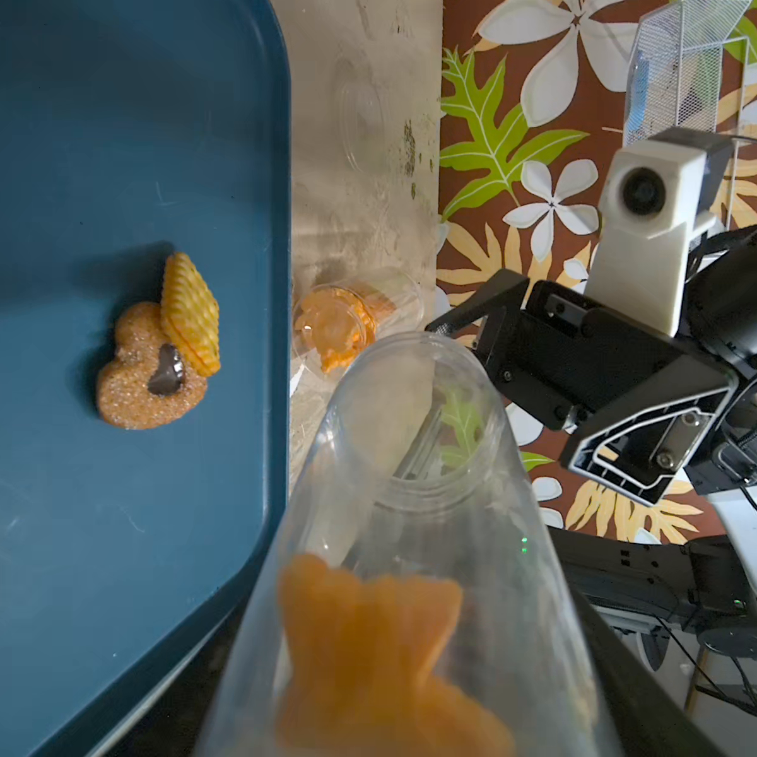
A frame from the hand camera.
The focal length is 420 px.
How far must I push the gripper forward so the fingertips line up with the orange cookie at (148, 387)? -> ~3.4 inches
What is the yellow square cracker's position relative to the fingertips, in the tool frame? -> left: 3.6 inches; up: 1.3 inches; forward: 4.1 inches
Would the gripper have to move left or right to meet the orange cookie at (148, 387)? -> left
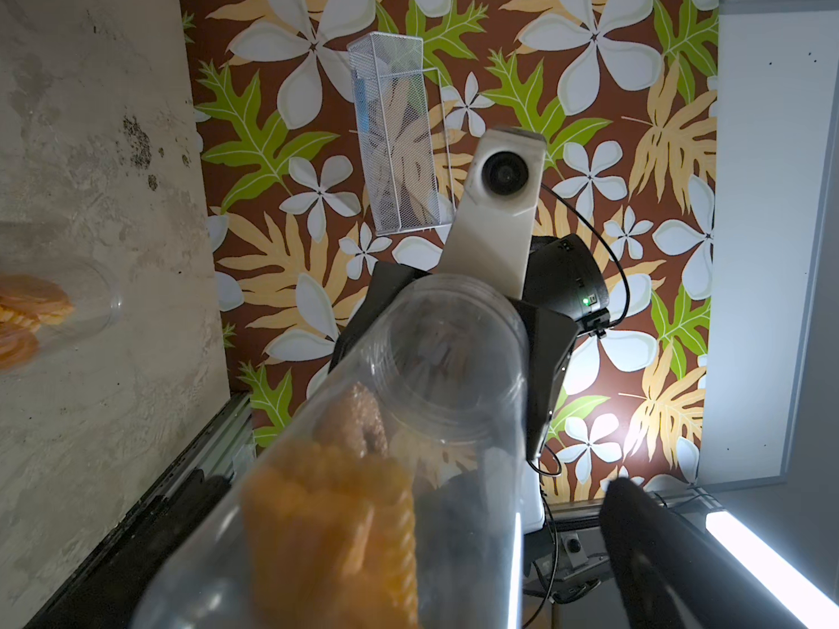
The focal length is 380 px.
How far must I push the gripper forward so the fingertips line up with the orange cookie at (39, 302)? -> ~6.6 inches
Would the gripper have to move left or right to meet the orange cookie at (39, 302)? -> left
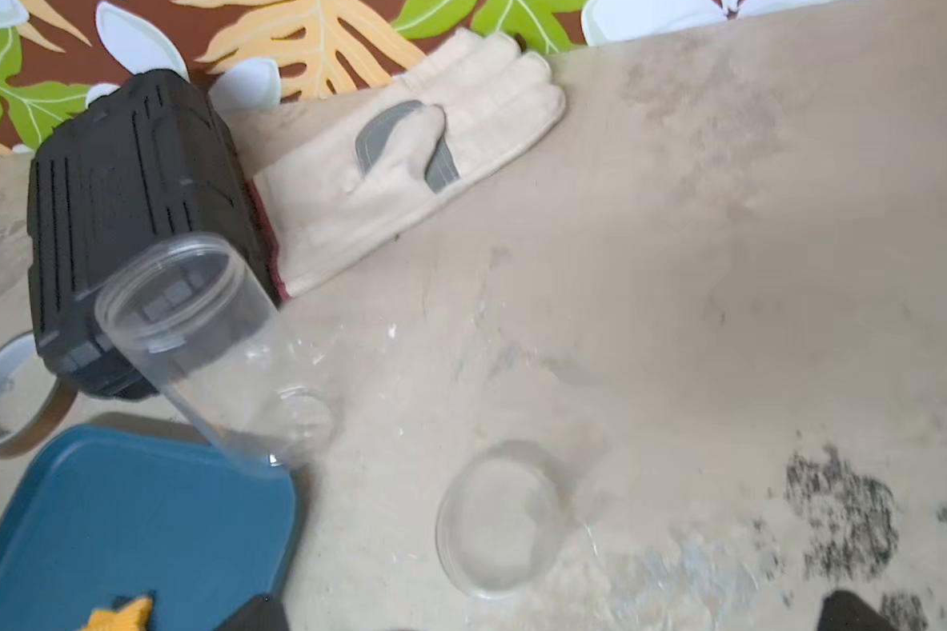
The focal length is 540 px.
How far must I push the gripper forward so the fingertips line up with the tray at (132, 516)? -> ~7.4 inches
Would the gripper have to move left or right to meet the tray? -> left
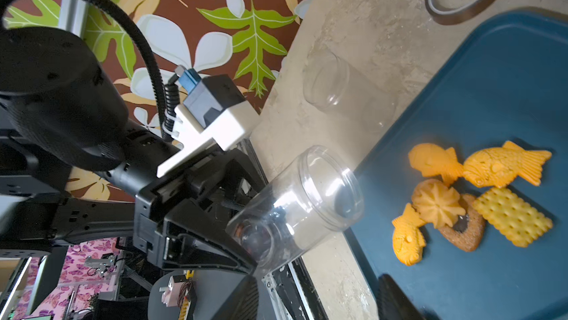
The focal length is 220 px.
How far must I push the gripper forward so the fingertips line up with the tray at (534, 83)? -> ~6.2 inches
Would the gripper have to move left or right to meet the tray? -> right
